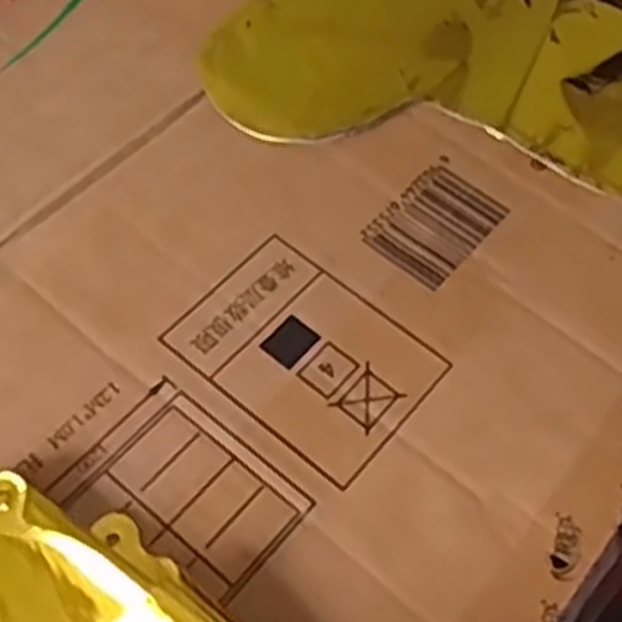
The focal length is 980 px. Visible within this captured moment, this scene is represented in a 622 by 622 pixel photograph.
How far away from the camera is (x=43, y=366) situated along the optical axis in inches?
14.35

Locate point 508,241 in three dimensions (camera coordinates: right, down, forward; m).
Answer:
(0.082, -0.029, 0.399)

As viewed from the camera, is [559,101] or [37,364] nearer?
[37,364]

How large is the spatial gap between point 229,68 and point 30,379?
16.7 cm

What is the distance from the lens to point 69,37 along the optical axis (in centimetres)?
46.1

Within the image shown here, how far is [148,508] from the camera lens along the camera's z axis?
33.8 cm

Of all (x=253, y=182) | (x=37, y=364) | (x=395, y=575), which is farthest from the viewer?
(x=253, y=182)

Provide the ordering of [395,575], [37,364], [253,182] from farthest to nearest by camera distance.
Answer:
1. [253,182]
2. [37,364]
3. [395,575]

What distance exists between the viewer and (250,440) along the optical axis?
35.1 centimetres

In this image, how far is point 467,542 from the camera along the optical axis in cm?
33.4

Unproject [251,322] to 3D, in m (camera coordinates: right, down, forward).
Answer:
(-0.023, 0.004, 0.376)

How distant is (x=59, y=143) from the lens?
42.1 cm

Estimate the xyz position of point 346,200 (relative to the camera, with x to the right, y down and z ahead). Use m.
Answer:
(0.015, -0.047, 0.409)

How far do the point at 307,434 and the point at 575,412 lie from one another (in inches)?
3.91

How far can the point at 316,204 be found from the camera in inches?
15.94

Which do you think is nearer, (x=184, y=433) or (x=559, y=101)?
(x=184, y=433)

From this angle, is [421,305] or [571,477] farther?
[421,305]

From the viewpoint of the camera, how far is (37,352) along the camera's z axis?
367 millimetres

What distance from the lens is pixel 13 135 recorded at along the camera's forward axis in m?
0.425

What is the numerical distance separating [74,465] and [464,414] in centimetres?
13.8

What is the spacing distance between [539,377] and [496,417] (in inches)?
0.96

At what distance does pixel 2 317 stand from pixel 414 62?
8.40 inches

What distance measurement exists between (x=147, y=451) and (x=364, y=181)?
0.146 meters
